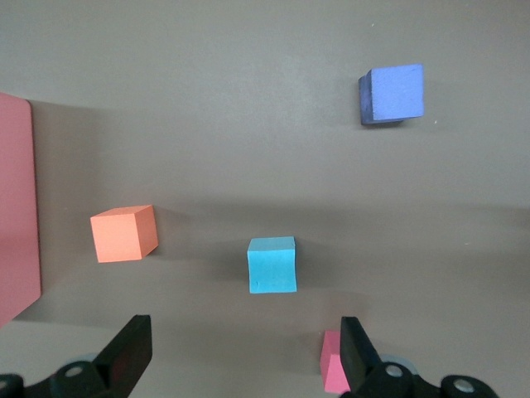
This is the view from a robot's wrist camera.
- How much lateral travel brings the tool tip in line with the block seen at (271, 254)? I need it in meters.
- right 0.014 meters
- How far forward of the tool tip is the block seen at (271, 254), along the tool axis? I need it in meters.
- 0.245 meters
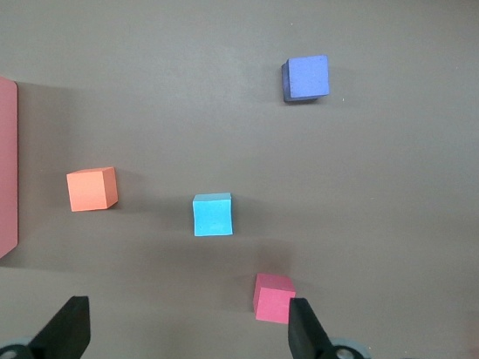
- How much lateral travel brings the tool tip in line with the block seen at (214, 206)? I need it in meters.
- right 0.013 meters
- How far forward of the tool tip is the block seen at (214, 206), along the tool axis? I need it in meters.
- 0.371 meters
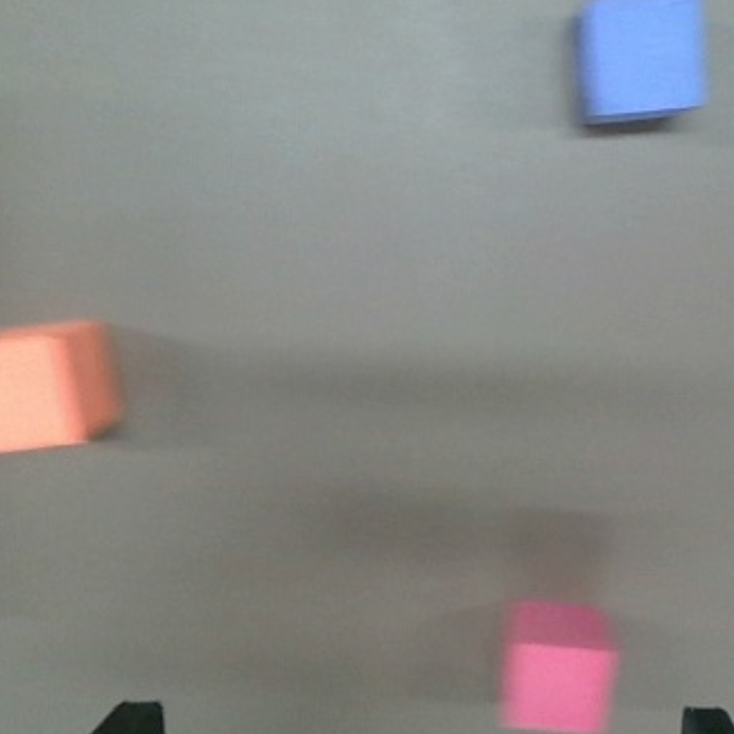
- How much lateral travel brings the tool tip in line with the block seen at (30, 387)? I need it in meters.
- left 0.242 meters
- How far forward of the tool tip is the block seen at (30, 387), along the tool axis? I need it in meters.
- 0.327 meters
